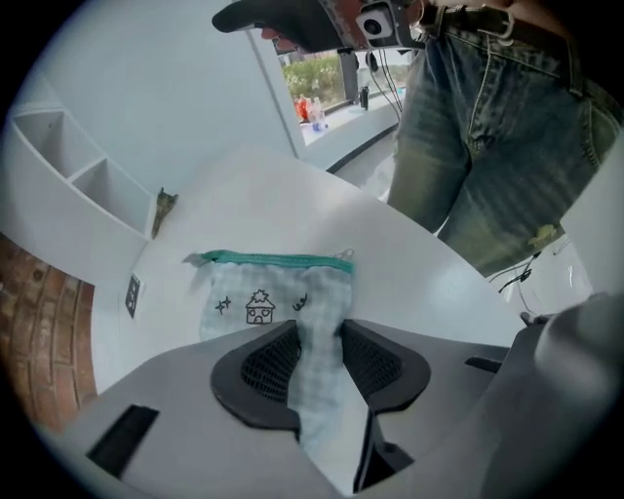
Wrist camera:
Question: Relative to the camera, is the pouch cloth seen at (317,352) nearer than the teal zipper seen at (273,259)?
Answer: Yes.

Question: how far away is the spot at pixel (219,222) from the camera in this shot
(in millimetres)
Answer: 196 mm.

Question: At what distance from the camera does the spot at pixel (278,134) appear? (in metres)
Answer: 0.700 m.

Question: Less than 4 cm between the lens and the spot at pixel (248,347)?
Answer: No.

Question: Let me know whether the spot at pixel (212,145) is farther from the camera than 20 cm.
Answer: Yes.

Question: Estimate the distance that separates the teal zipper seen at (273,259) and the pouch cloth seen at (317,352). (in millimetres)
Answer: 87 mm.

